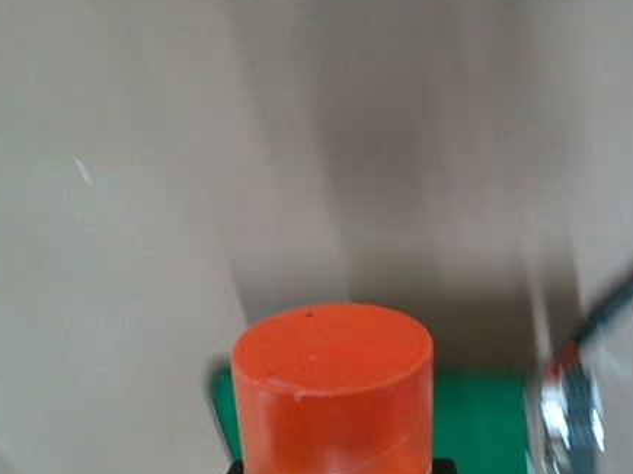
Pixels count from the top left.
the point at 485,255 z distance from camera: 26 cm
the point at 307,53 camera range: 26 cm
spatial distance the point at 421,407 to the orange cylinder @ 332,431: 2 cm
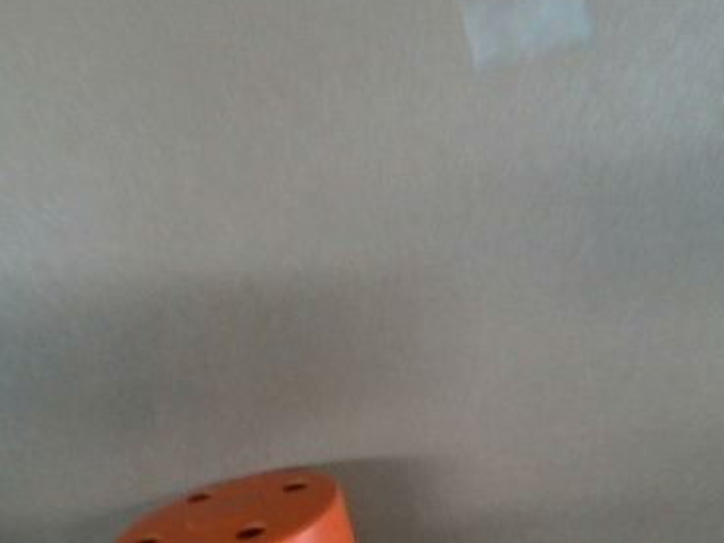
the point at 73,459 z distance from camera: 16 cm
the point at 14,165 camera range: 16 cm
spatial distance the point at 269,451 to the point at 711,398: 9 cm
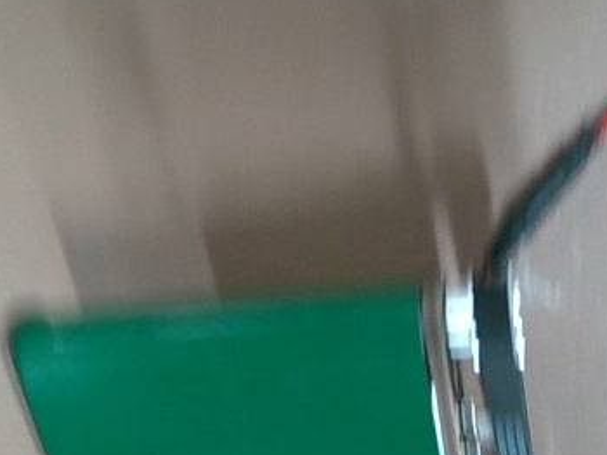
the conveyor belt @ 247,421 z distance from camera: 22 cm
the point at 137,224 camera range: 29 cm
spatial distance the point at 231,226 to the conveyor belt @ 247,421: 9 cm
